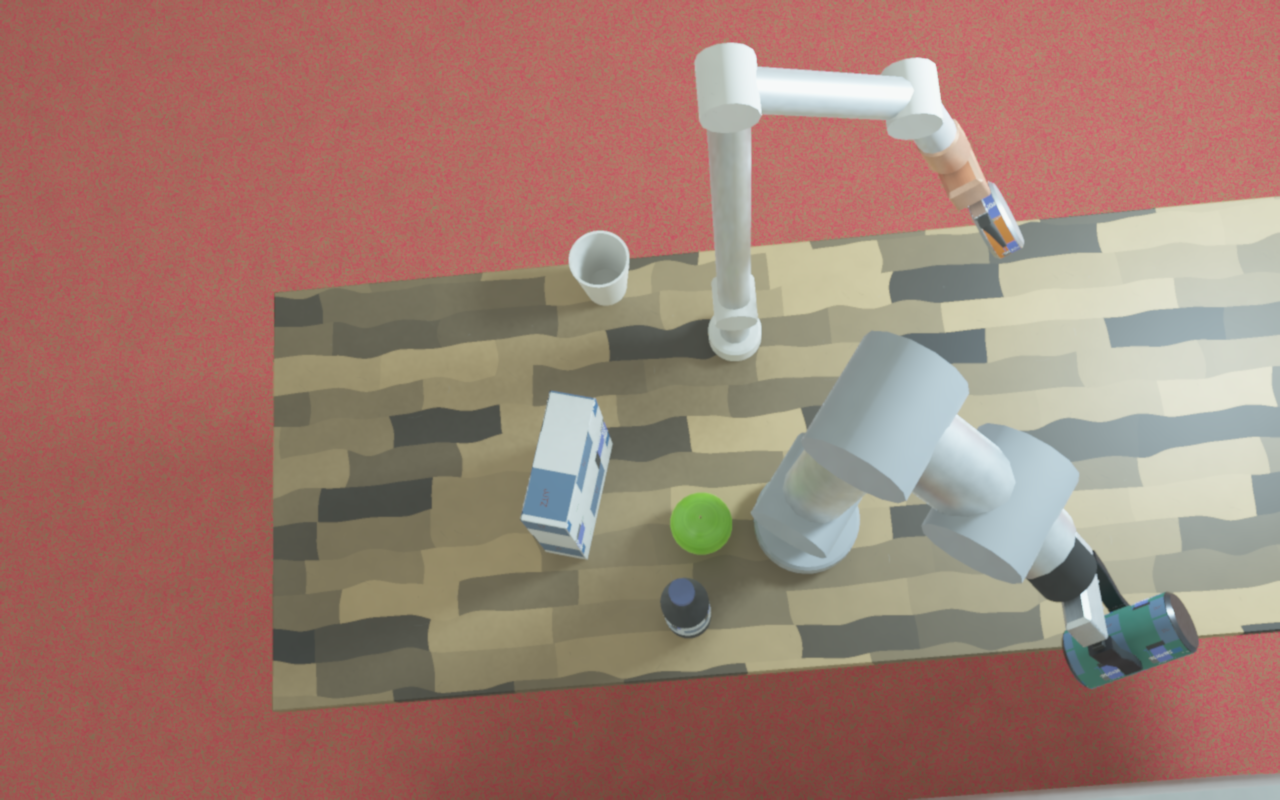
Which is farther out, pixel [326, 258] or the cup located at [601, 266]? pixel [326, 258]
Quick sanity check: the box located at [567, 475] more than 0.7 m out from the camera? Return a boolean. true
Determine whether the can located at [1139, 635] is positioned at a distance of less than 0.59 m from the camera. Return a boolean. false
